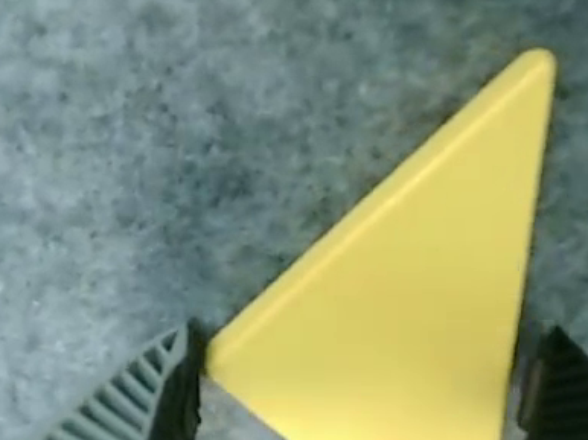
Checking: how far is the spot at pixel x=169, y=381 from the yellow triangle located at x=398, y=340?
Going straight from the spot at pixel x=169, y=381 to the yellow triangle located at x=398, y=340 covers 40 mm.

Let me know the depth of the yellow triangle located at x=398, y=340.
The yellow triangle located at x=398, y=340 lies at roughly 119 mm from the camera.

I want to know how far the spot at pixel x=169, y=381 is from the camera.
The camera is separated from the spot at pixel x=169, y=381 by 105 mm.

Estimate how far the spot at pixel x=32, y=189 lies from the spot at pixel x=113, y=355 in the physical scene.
The straight-line distance between the spot at pixel x=113, y=355 and the spot at pixel x=32, y=189 is 36 mm.

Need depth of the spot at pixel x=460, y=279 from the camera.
The spot at pixel x=460, y=279 has a depth from the camera of 115 mm.

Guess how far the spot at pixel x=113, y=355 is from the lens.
Seen from the camera, the spot at pixel x=113, y=355 lies at a depth of 129 mm.

